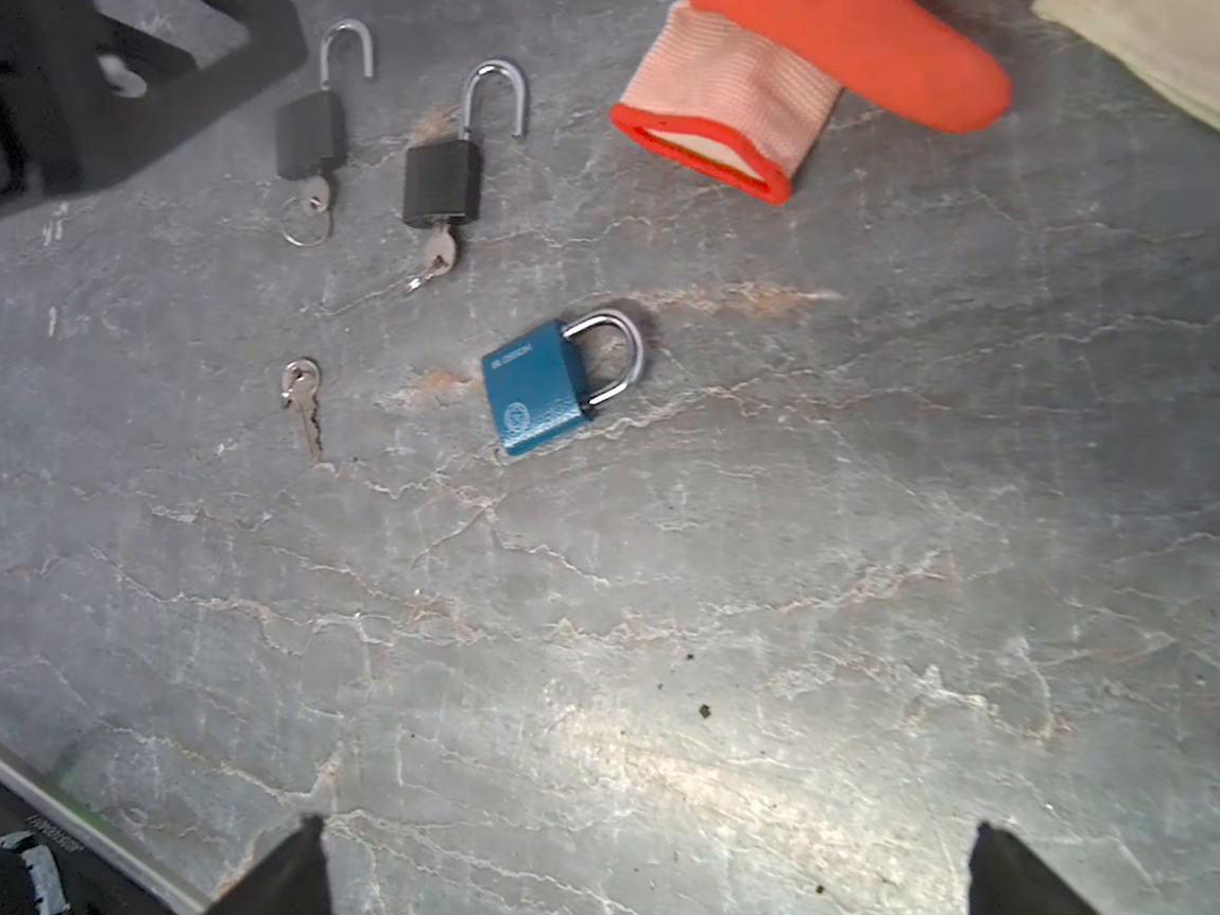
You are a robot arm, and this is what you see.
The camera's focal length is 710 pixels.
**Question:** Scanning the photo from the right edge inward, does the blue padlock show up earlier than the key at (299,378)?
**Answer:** yes

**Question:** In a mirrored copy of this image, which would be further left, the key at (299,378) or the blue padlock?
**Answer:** the blue padlock

